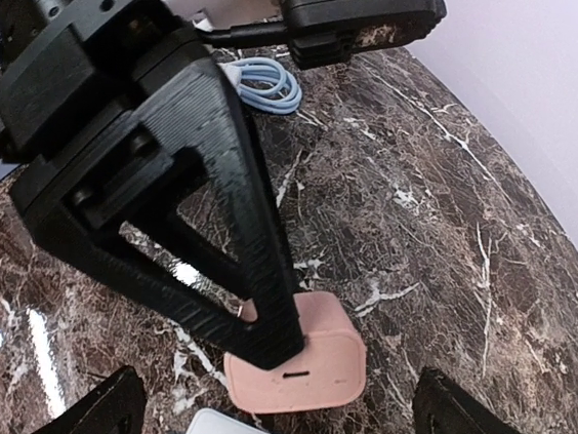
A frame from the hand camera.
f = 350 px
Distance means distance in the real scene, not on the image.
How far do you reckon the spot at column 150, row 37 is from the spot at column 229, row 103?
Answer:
~0.027 metres
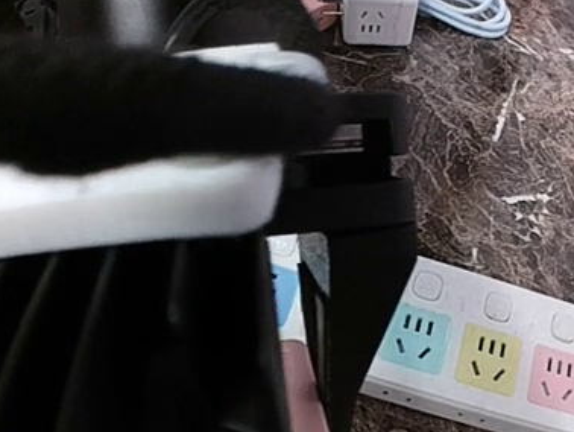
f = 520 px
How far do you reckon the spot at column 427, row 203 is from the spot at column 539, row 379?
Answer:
~0.140 metres
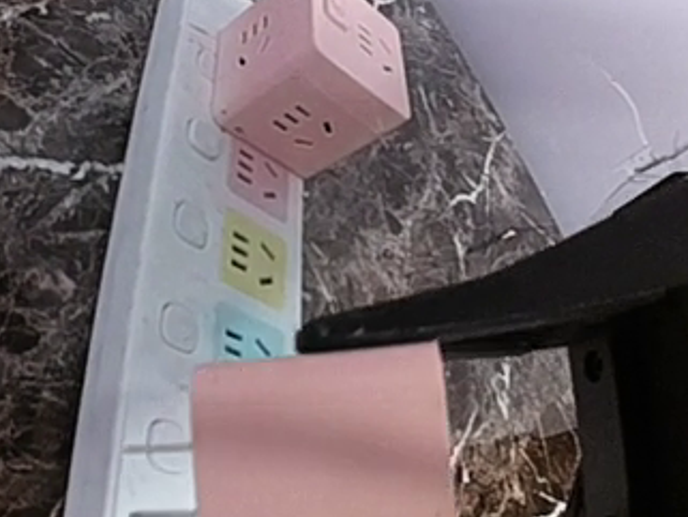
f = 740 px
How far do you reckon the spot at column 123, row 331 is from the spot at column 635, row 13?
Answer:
~0.618 metres
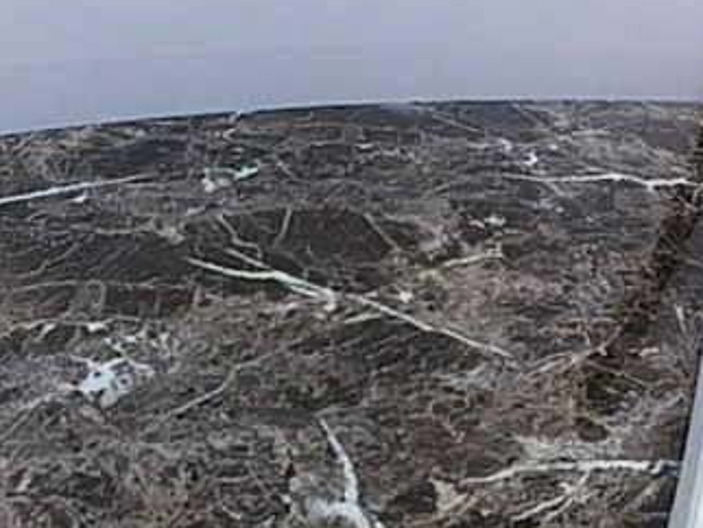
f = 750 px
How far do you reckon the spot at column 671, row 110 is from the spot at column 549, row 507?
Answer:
~0.555 metres
